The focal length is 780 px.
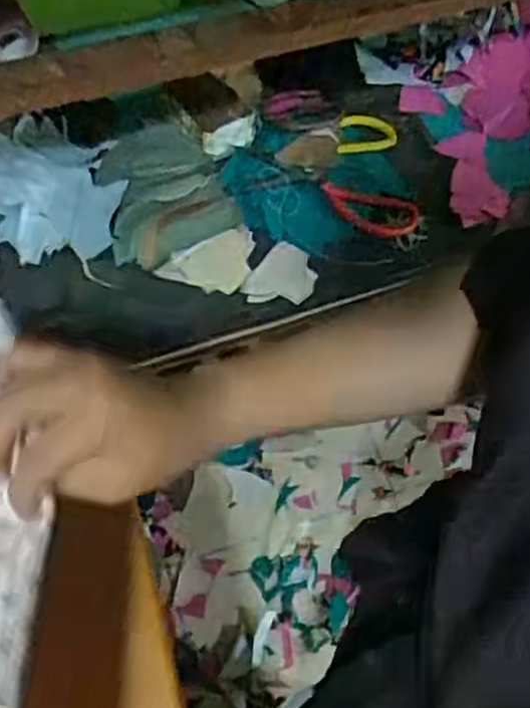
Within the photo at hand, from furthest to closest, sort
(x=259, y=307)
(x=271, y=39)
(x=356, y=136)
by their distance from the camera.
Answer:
(x=356, y=136) → (x=259, y=307) → (x=271, y=39)

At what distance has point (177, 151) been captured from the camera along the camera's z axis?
834 millimetres

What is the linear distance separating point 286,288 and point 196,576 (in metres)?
0.673

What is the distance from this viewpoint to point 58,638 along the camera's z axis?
0.628 metres

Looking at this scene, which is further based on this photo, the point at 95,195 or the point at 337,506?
the point at 337,506

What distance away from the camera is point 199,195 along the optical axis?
0.816m

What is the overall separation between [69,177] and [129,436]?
51.8cm

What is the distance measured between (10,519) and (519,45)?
838 millimetres

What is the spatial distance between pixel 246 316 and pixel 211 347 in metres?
0.048

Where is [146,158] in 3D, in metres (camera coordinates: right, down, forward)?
(-0.125, -0.207, 0.829)

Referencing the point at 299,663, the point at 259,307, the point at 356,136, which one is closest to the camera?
the point at 259,307

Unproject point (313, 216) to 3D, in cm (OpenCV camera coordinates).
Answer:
(5.2, -14.8, 83.7)

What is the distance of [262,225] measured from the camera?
82.8cm

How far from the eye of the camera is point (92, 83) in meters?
0.627

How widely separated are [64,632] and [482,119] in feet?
2.406

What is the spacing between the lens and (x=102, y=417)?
1.224 feet

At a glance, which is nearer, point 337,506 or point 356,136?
point 356,136

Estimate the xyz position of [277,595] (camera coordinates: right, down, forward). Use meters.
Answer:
(0.021, 0.395, 1.294)

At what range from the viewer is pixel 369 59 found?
0.953 meters

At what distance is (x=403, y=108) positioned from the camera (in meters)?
0.930

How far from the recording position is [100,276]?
807mm

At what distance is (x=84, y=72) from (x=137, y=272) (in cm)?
23.6

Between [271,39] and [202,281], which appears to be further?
[202,281]
